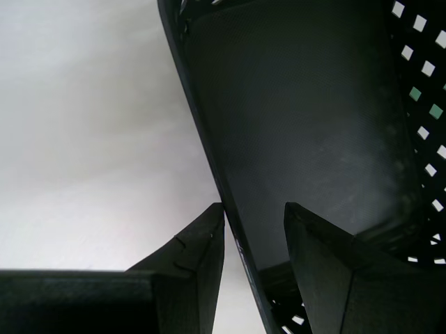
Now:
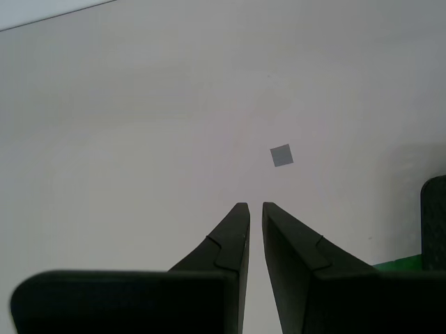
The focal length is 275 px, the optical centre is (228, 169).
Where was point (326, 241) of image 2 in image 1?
on the gripper
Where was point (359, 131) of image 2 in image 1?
out of view
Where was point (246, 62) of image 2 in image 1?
out of view
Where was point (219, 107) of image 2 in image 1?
out of view
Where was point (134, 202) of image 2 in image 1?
out of view
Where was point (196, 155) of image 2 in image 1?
out of view
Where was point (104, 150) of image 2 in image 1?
out of view
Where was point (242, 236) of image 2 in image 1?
on the gripper
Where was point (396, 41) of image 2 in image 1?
out of view
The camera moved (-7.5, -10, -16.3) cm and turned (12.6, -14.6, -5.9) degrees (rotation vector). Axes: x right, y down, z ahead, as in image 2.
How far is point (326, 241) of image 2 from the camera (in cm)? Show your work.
In image 1: it moves with the camera, so can't triangulate
Depth ≈ 7.0 cm
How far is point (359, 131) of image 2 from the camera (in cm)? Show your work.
In image 1: out of view, so can't triangulate
Depth ≈ 32.5 cm
